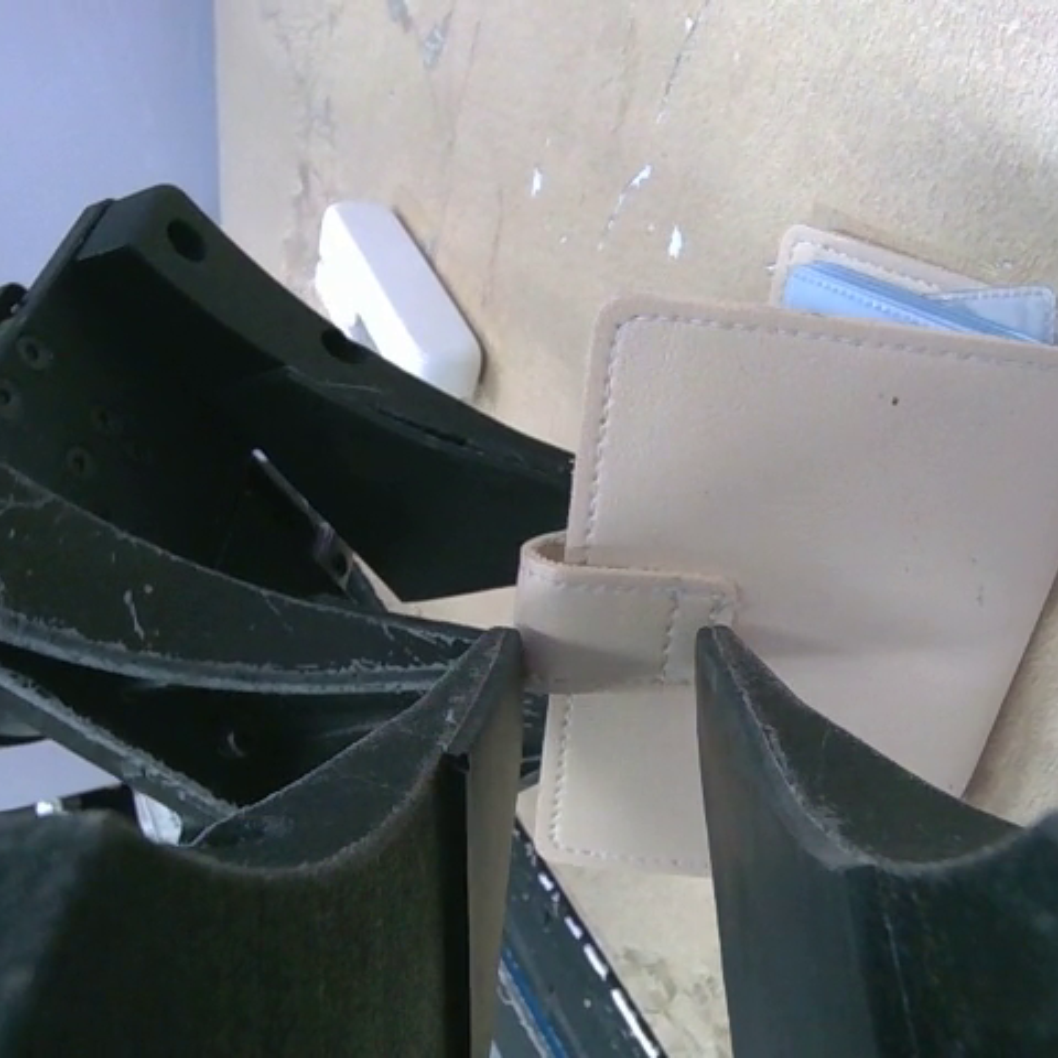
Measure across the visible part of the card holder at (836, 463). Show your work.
Real size ≈ 8.2 cm
Edge pixels: (522, 578), (1042, 601)
Size in the image = √((1042 − 522)² + (601 − 578)²) = 521 px
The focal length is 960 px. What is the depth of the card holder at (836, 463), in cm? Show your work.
Distance from the camera = focal length × real size / size in the image = 960 × 8.2 / 521 = 15.1 cm
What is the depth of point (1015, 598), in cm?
15.2
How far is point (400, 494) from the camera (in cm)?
19.2
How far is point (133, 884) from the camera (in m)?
0.04
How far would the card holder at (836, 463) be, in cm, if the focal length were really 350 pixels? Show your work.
Distance from the camera = focal length × real size / size in the image = 350 × 8.2 / 521 = 5.5 cm
